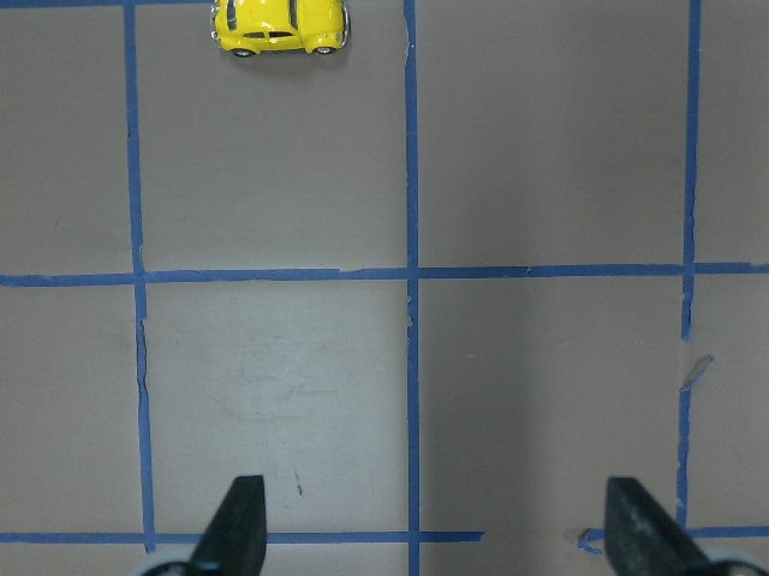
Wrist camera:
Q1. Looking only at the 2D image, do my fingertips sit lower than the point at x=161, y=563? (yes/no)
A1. No.

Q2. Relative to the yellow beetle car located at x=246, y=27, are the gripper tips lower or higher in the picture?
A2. The gripper tips are lower in the picture.

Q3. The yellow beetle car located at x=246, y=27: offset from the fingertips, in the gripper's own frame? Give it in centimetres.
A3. Go 12.7 cm left, 24.0 cm up and 31.8 cm forward.

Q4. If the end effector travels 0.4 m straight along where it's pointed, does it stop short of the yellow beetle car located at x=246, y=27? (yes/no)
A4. no

